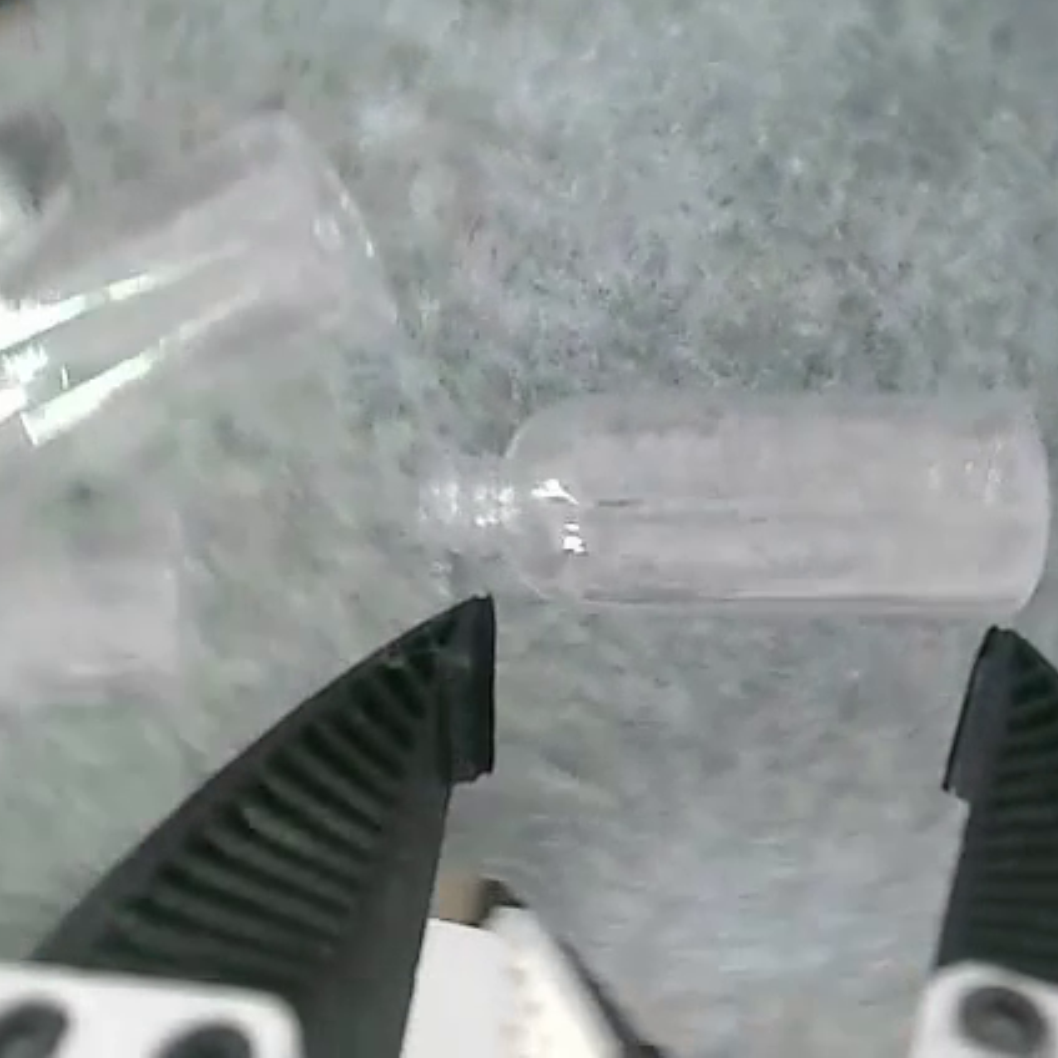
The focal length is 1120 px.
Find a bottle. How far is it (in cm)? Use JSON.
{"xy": [625, 497], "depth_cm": 23.6}
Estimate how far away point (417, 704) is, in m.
0.114
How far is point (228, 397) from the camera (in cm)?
22.9
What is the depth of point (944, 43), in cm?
20.8
